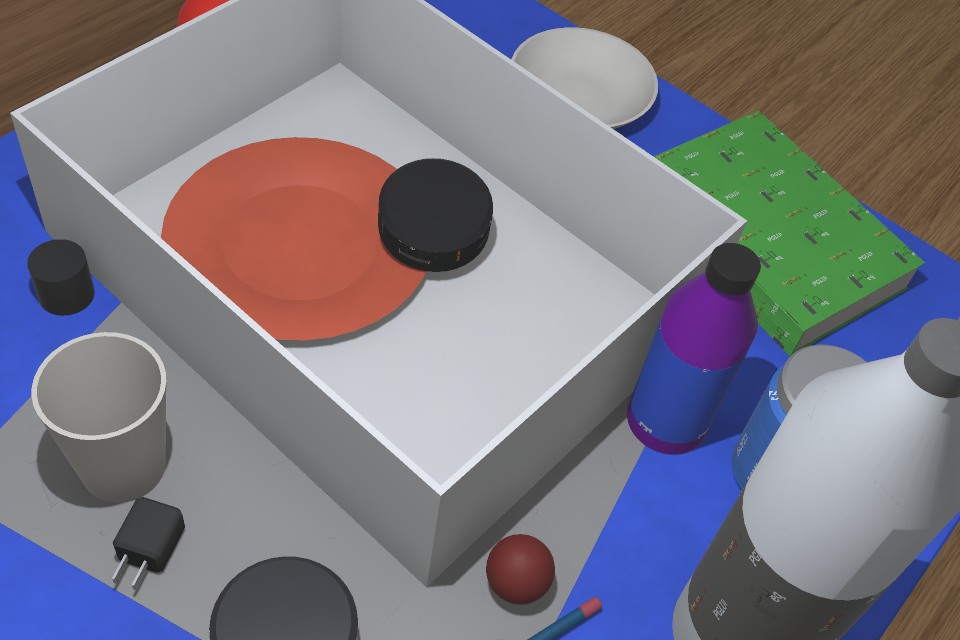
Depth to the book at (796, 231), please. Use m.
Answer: 0.888
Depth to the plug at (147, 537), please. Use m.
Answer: 0.686
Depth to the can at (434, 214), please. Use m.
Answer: 0.831
